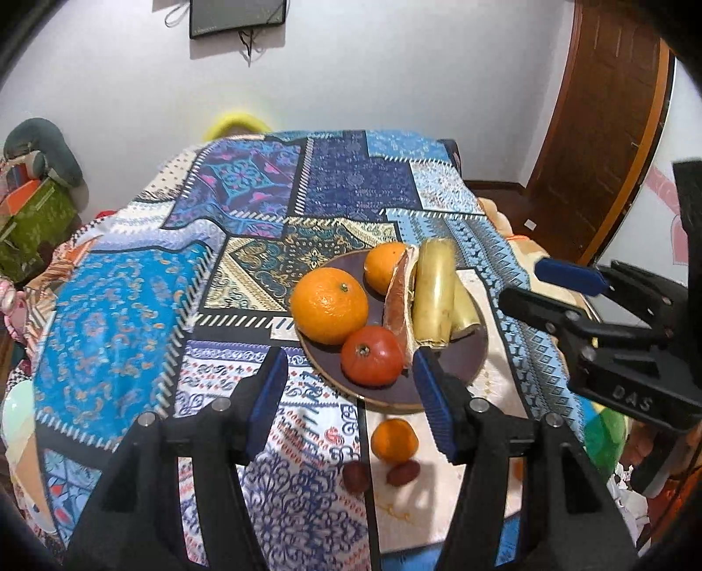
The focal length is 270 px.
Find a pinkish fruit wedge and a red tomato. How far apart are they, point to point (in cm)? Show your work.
Pinkish fruit wedge: pixel (398, 299), depth ≈ 23.0 cm
Red tomato: pixel (372, 362), depth ≈ 18.9 cm
Offset in the image plane ≈ 5.0 cm
Depth offset = 23.0 − 18.9 = 4.1 cm
Straight-line distance = √(offset in the image plane² + depth offset²) = √(5.0² + 4.1²) = 6.5 cm
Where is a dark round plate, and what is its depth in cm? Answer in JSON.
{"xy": [469, 351], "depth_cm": 24.3}
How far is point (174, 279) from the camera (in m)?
0.253
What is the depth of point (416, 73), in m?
1.038
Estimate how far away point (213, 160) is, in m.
0.395
